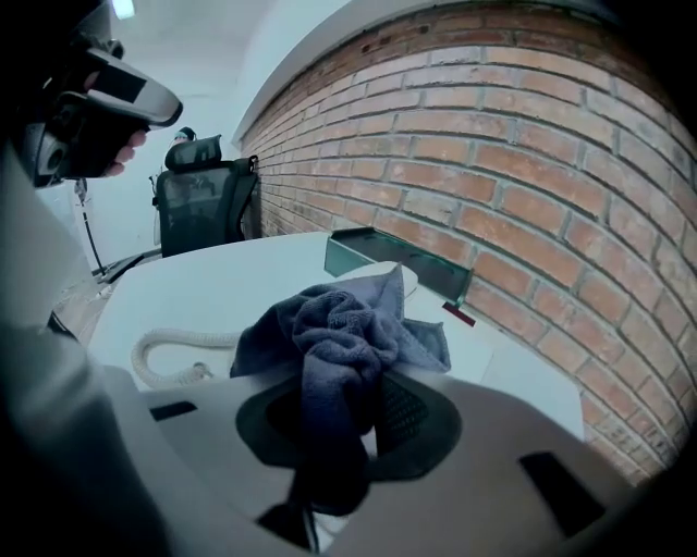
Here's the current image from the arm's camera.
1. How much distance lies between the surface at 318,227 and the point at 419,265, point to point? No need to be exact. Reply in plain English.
Going straight from the surface at 318,227 to the point at 419,265 covers 46 cm.
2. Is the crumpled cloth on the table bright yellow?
No, it's a dark blue-grey.
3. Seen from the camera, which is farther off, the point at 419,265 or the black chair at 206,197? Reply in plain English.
Between the black chair at 206,197 and the point at 419,265, the one that lies farther from the camera is the black chair.
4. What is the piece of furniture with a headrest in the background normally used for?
It is a chair, normally used for sitting on.
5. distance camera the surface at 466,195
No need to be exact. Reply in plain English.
Relative to the camera, the surface at 466,195 sits at a depth of 24 cm.
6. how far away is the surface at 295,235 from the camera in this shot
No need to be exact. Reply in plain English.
From the look of it, the surface at 295,235 is 51 cm from the camera.
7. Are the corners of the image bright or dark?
They are dark.
